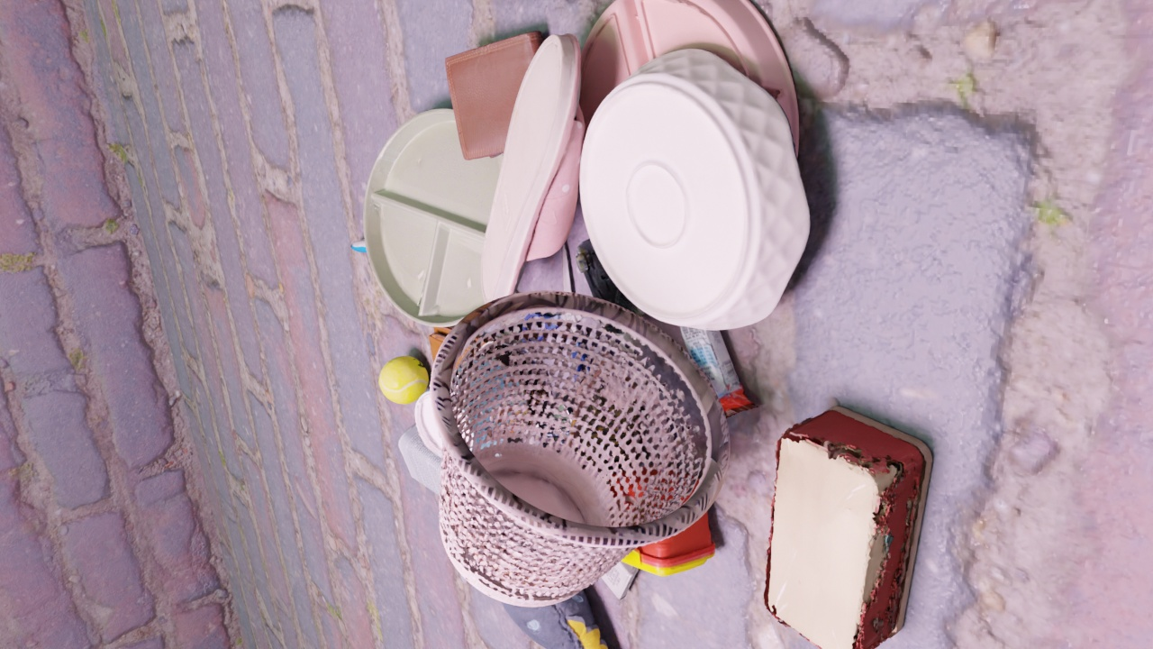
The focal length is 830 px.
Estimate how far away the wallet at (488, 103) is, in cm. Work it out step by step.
Edge pixels: (494, 42), (494, 156)
Real span across the line of sight ≈ 10.8 cm
Span in pixels = 156 - 42 = 114 px
Distance from the camera = focal length × real span / span in pixels = 830 × 10.8 / 114 = 78.6 cm
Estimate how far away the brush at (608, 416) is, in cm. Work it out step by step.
Edge pixels: (604, 357), (602, 483)
Real span across the line of sight ≈ 12.1 cm
Span in pixels = √((604 - 602)² + (483 - 357)²) = 126 px
Distance from the camera = focal length × real span / span in pixels = 830 × 12.1 / 126 = 79.7 cm
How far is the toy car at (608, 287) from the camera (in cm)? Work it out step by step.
Edge pixels: (586, 239), (642, 316)
Real span across the line of sight ≈ 8.5 cm
Span in pixels = √((642 - 586)² + (316 - 239)²) = 95 px
Distance from the camera = focal length × real span / span in pixels = 830 × 8.5 / 95 = 74.3 cm
